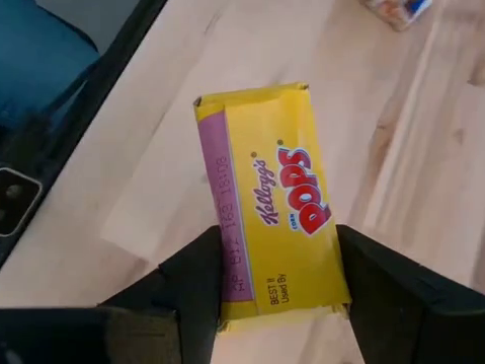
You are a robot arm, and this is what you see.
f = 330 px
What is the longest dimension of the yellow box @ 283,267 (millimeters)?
65 millimetres.
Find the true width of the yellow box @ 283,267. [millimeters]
32 millimetres.
